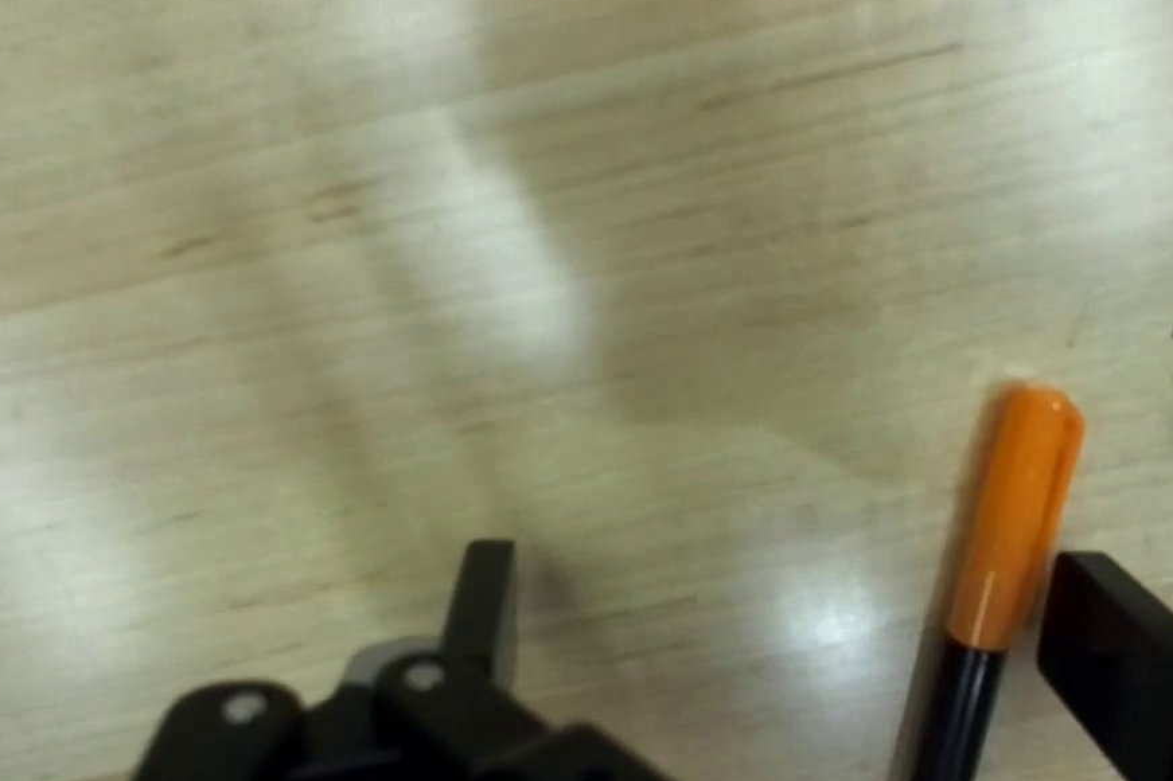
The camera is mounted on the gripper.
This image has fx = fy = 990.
### Left or right: which direction should I push the orange cap at (1041, 425) to close its gap with the photo's centre line?
left

### Would cropping away the left half of this picture keep the orange cap at (1041, 425) in view?
yes

